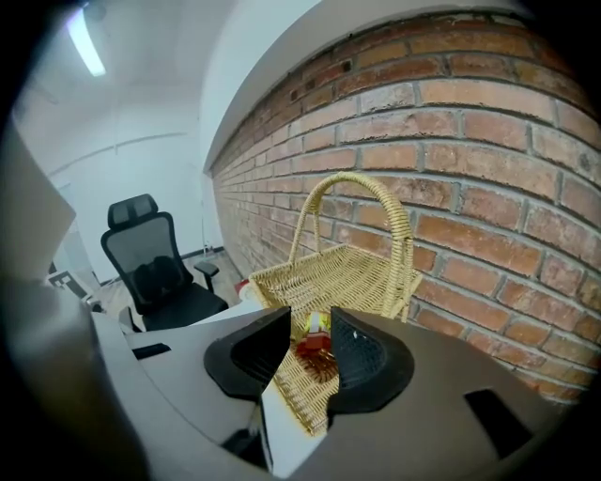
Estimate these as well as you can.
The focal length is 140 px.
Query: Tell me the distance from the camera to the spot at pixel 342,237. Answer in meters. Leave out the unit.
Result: 0.35
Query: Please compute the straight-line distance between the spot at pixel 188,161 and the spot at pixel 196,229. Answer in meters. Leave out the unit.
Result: 1.17
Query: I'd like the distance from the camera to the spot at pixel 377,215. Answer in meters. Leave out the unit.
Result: 0.27
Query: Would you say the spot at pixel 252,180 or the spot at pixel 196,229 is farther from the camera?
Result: spot at pixel 196,229
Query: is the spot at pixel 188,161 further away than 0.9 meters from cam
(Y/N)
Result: Y
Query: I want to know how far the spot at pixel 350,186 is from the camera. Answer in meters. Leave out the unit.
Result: 0.30
